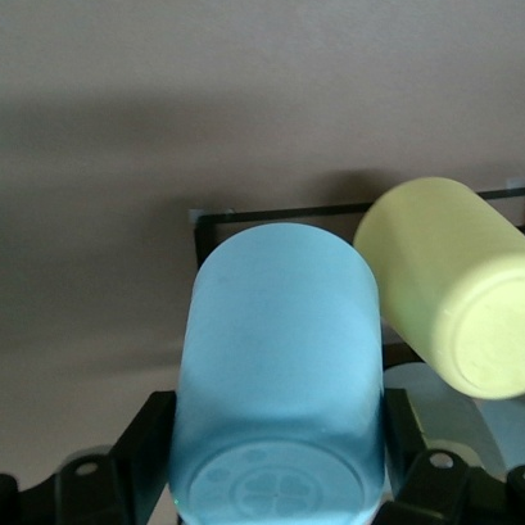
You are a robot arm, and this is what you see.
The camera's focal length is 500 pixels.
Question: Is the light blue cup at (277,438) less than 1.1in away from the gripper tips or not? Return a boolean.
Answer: False

